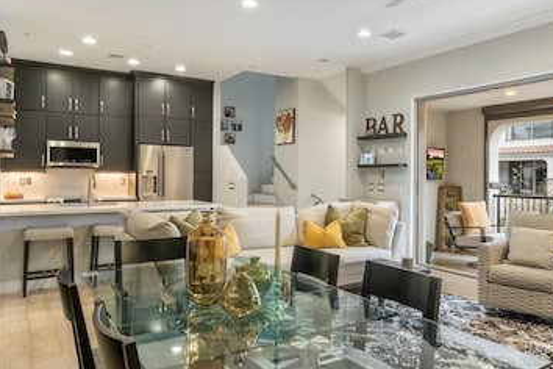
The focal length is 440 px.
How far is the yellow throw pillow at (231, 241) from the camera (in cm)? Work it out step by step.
Endpoints: (228, 221), (234, 257)
Actual size ~ 34.2 cm
Size in pixels = sqrt((234 - 228)**2 + (257 - 221)**2) = 36 px
Distance = focal length * actual size / size in pixels = 440 * 34.2 / 36 = 418.0 cm
